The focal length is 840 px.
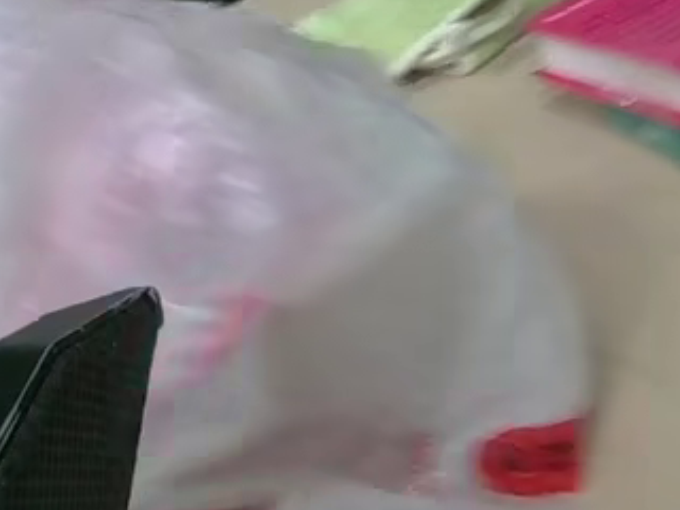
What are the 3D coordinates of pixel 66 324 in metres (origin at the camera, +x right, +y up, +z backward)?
(-0.027, -0.007, -0.085)

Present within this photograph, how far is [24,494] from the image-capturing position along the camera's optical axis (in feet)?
0.222

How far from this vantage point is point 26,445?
0.224 ft

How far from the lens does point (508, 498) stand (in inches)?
8.88

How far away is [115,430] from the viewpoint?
88 mm

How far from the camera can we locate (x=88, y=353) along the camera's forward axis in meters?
0.081

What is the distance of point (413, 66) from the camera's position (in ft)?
1.645

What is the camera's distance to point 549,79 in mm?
425

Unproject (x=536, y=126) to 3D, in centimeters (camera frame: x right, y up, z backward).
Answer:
(9.9, 6.5, -41.6)

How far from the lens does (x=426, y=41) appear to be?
50.2 centimetres
